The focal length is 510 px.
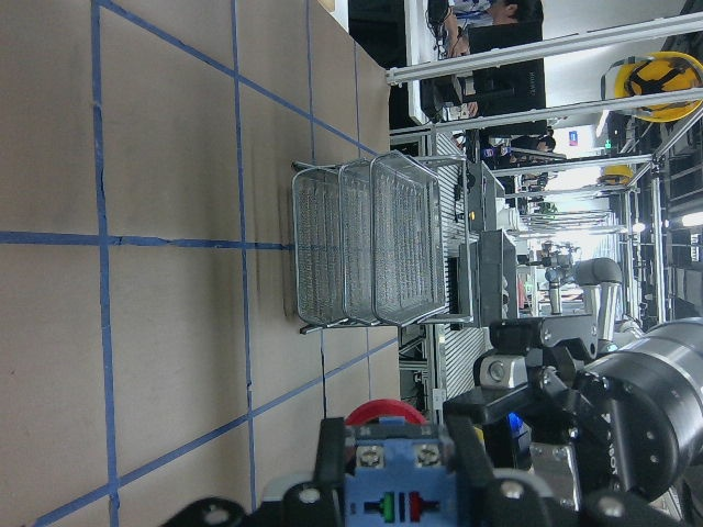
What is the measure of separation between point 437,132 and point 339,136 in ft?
3.257

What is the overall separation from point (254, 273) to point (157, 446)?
0.886 feet

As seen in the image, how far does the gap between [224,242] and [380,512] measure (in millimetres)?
601

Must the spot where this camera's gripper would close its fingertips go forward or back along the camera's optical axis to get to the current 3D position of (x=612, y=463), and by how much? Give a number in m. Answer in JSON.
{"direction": "forward", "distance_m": 0.089}

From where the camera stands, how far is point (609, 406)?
0.254m

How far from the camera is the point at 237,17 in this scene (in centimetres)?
72.2

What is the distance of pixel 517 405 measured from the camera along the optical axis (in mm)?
223

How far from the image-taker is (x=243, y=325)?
709mm

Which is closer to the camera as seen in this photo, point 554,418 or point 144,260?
point 554,418

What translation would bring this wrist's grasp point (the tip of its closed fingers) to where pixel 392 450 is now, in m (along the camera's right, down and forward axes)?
(-0.003, -0.012, -0.036)

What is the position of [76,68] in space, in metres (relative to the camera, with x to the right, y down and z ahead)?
(-0.259, -0.183, 0.472)

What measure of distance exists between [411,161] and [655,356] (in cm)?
59.2

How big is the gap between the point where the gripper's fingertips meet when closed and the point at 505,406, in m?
0.075

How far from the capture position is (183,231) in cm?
60.3

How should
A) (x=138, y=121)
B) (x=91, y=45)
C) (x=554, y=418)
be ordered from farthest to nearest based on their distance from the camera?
(x=138, y=121) > (x=91, y=45) > (x=554, y=418)

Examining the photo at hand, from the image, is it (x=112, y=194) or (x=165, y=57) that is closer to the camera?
(x=112, y=194)

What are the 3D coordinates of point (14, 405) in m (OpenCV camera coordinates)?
(-0.274, 0.113, 0.408)

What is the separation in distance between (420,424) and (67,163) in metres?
0.448

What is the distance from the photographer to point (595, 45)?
3.782 ft

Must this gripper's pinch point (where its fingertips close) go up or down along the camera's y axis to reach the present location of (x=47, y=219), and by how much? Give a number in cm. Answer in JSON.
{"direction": "up", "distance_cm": 9.8}

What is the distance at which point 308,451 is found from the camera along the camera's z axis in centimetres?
87.3

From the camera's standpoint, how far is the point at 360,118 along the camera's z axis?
1171 mm

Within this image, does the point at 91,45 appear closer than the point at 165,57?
Yes

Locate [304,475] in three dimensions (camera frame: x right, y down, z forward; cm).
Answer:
(-1.1, 4.7, 11.4)

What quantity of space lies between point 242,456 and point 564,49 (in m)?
1.107

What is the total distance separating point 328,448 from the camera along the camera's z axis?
4.89 inches

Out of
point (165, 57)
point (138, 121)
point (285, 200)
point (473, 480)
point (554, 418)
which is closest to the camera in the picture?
point (473, 480)
